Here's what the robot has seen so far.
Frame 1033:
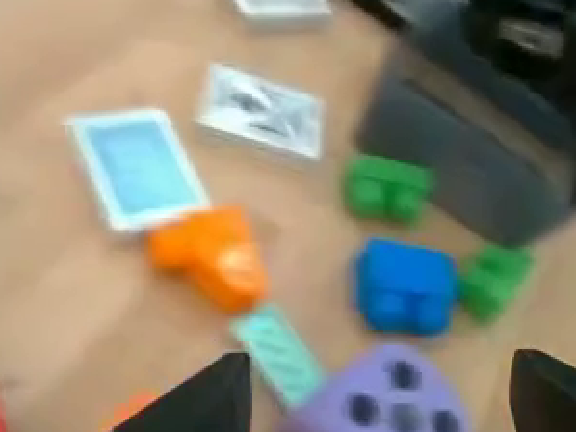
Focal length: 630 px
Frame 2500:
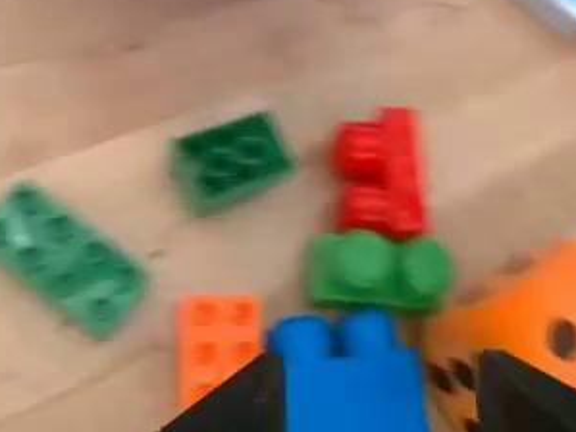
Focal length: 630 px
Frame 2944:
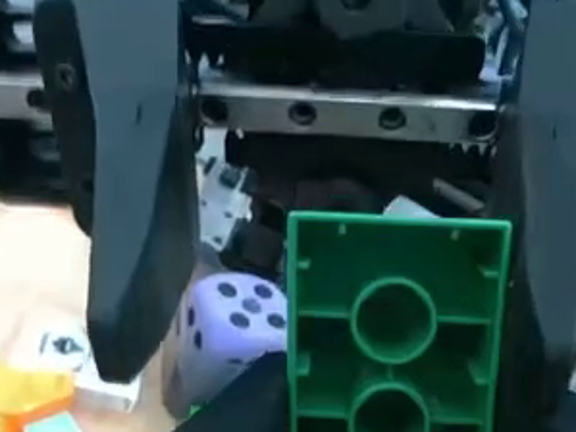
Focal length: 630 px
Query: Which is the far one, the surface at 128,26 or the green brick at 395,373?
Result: surface at 128,26
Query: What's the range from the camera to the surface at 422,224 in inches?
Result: 3.5
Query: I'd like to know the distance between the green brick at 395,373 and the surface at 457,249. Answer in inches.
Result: 0.8
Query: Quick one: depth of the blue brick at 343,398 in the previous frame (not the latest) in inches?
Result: 9.7
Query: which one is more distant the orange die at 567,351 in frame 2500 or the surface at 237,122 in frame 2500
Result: surface at 237,122 in frame 2500
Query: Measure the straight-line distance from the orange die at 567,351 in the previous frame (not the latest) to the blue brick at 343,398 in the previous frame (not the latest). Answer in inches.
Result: 3.5
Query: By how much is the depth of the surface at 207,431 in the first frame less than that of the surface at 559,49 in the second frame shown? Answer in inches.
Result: 13.0
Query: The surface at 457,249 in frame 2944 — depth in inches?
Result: 3.5
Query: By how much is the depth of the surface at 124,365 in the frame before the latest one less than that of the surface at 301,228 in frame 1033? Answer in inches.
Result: 8.1
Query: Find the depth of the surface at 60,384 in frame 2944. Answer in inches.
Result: 16.8
